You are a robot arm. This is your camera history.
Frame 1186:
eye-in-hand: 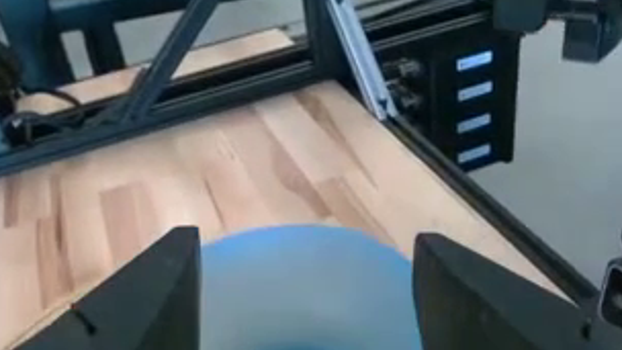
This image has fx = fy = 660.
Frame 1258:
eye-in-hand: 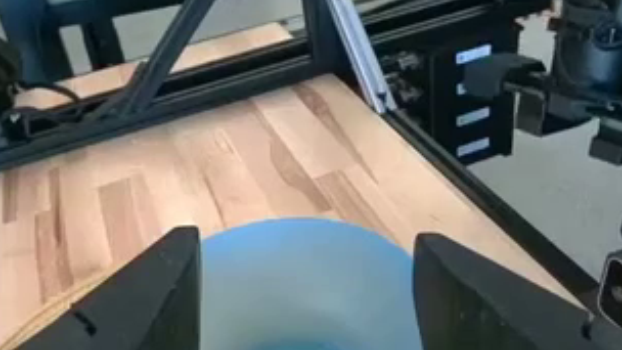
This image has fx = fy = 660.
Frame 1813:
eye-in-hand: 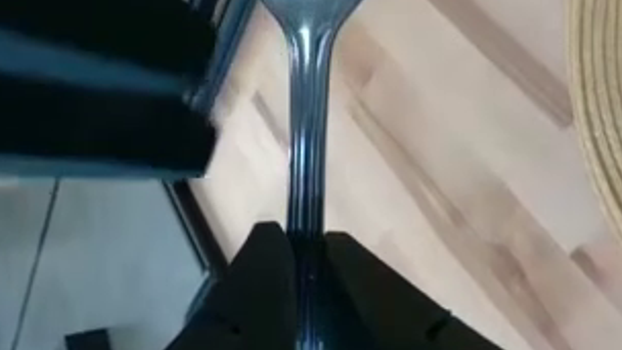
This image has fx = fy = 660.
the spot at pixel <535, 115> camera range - 35.7 cm
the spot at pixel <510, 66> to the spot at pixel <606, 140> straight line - 6.7 cm
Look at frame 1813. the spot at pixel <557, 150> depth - 34.8 cm
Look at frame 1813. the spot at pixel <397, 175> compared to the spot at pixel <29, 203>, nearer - the spot at pixel <397, 175>
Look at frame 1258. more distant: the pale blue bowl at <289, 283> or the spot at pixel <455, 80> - the spot at pixel <455, 80>
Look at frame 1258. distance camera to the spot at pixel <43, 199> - 58.9 cm
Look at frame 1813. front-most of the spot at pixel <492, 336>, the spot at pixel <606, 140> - the spot at pixel <606, 140>
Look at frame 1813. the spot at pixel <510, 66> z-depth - 36.6 cm
